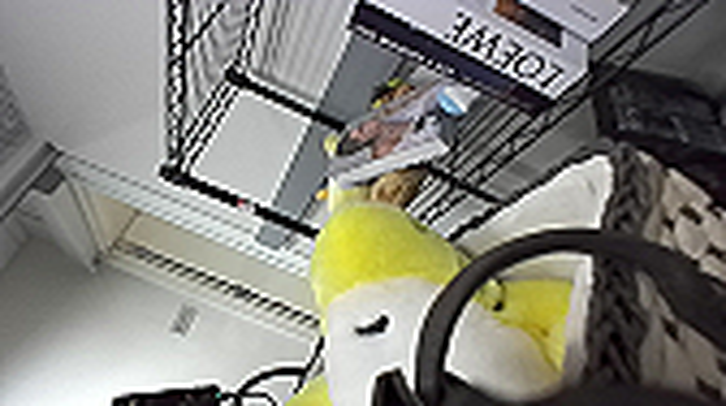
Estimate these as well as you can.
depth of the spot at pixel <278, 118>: 43.4 inches
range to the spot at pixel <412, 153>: 24.6 inches
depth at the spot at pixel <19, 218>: 93.6 inches
